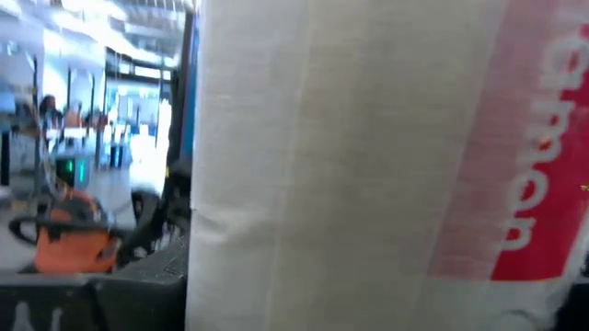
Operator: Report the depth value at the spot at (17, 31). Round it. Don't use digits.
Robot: Three hundred sixty-seven centimetres
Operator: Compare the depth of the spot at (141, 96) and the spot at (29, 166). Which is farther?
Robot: The spot at (141, 96)
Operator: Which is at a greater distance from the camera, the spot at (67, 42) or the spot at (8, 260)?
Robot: The spot at (67, 42)
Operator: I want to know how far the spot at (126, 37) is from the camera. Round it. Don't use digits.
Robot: Four hundred sixteen centimetres
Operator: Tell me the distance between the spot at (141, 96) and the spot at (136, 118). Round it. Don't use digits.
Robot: Thirty-three centimetres
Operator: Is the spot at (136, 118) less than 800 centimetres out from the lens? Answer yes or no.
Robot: Yes
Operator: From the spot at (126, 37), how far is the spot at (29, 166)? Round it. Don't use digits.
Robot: Two hundred ten centimetres
